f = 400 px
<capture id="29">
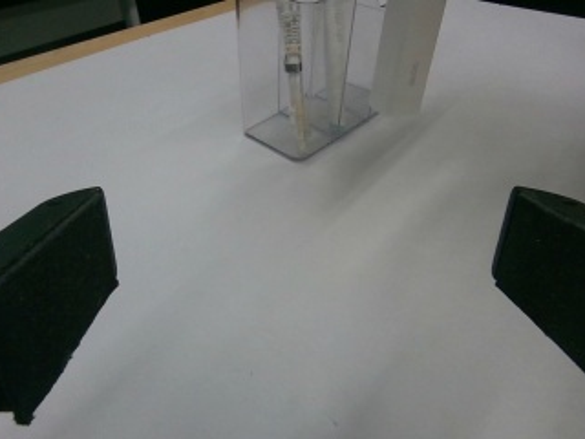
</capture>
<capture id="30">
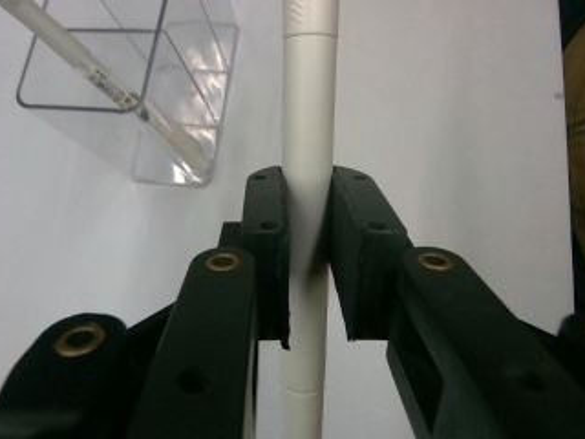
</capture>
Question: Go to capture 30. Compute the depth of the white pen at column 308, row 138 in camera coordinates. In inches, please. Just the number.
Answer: 3.6

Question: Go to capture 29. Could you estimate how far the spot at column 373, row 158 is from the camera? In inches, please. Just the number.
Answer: 11.2

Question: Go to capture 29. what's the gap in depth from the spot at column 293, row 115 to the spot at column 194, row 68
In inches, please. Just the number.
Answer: 5.3

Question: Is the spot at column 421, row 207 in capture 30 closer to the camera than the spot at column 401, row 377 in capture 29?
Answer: no

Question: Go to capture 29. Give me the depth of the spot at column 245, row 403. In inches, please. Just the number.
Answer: 6.2

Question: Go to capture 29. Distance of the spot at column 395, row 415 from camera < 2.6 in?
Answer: no

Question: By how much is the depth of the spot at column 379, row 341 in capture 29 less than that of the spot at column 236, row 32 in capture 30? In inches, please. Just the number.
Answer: 4.2

